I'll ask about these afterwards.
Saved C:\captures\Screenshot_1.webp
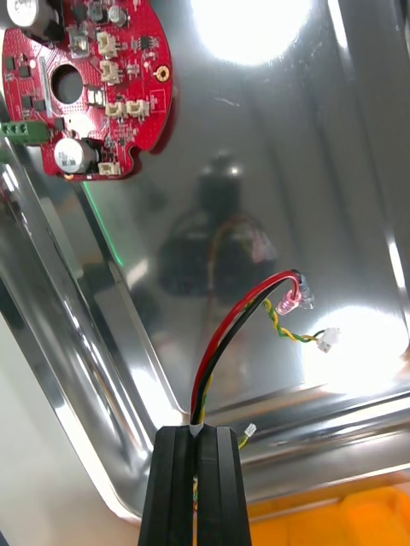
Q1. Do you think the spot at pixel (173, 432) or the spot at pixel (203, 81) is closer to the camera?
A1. The spot at pixel (173, 432)

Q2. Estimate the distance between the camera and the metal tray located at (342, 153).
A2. 170 mm

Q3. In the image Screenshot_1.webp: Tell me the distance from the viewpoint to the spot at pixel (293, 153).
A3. 171 mm

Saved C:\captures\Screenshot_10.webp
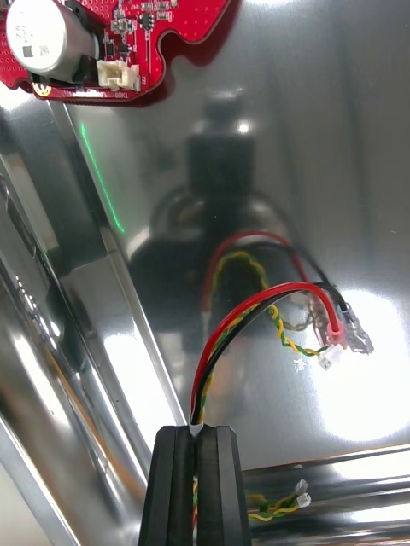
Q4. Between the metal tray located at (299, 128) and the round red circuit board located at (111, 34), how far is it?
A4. 57 mm

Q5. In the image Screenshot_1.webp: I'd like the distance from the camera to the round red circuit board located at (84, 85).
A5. 159 mm

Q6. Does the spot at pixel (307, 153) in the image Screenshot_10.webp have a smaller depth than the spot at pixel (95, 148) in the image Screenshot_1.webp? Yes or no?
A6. Yes

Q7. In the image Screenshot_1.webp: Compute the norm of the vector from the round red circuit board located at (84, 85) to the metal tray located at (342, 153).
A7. 131 mm

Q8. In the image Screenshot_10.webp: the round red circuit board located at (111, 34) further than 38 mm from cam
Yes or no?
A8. Yes

